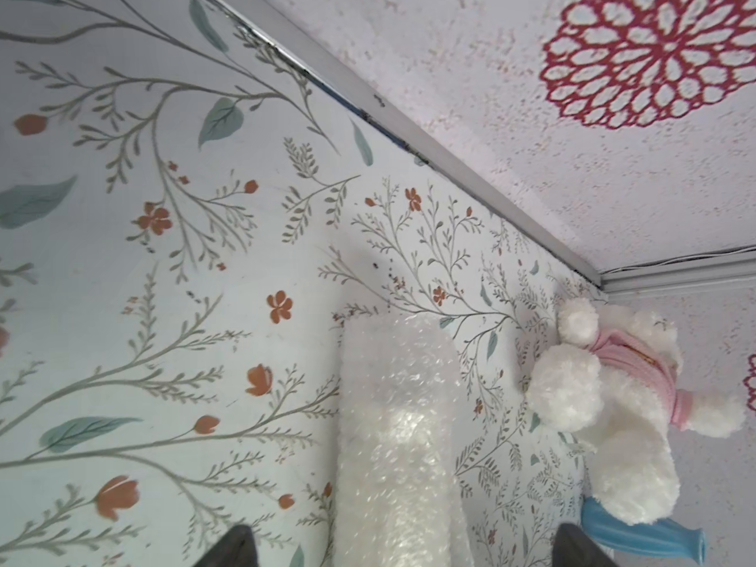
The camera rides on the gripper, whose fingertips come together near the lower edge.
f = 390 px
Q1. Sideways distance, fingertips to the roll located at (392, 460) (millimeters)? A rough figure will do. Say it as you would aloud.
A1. left by nine millimetres

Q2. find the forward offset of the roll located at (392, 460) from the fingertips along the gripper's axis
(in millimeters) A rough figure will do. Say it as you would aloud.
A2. eighty-seven millimetres

